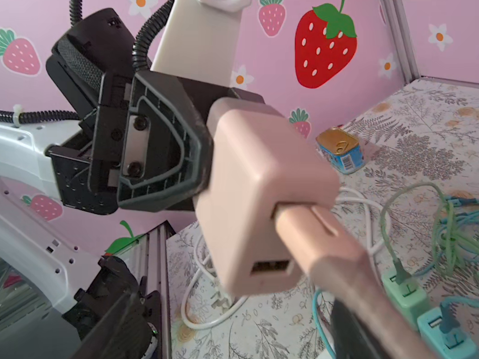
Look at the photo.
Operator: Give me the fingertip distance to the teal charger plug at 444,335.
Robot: ~23.7 cm
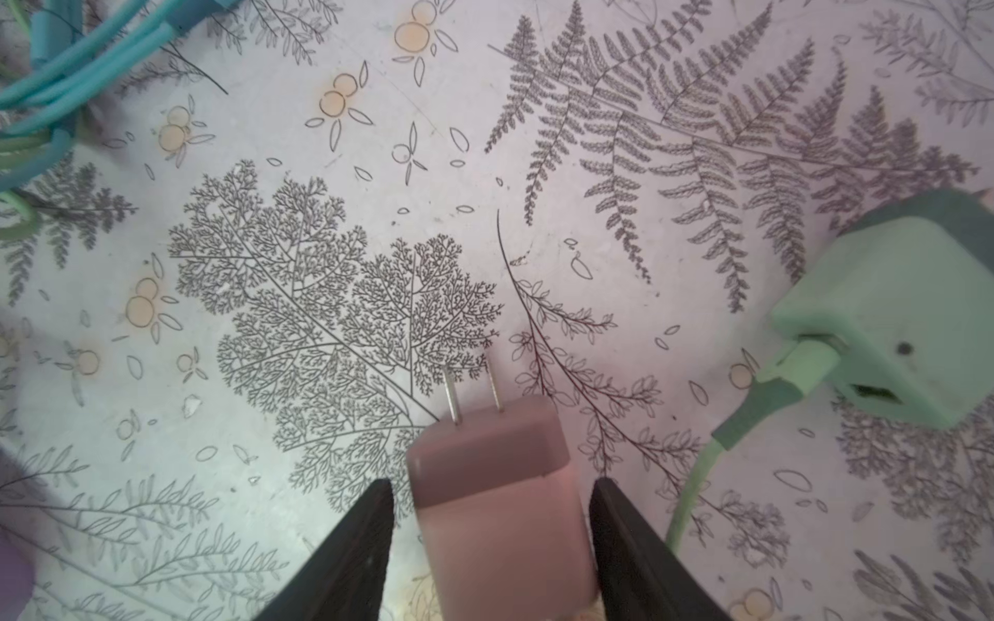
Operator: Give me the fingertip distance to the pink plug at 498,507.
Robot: ~1.2 cm
